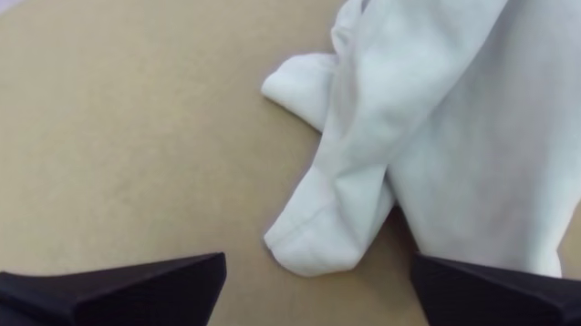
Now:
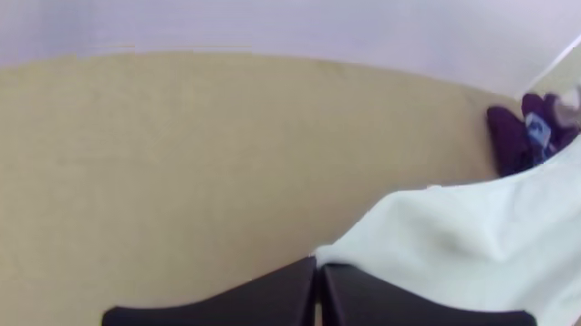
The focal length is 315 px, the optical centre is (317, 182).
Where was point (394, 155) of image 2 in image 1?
out of view
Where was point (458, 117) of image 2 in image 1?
out of view
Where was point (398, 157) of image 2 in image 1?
out of view
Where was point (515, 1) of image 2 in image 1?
out of view
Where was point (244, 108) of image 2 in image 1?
[86, 9]
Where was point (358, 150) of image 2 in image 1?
out of view
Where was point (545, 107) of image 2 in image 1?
out of view
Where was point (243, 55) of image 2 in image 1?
out of view
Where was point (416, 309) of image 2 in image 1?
on the gripper
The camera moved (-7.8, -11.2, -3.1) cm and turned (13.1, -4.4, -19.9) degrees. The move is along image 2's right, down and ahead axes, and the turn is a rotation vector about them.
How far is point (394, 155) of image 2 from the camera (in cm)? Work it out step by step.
Match in image 1: out of view, so can't triangulate
Estimated depth ≈ 36.5 cm
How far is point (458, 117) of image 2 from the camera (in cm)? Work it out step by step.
Match in image 1: out of view, so can't triangulate
Estimated depth ≈ 48.1 cm
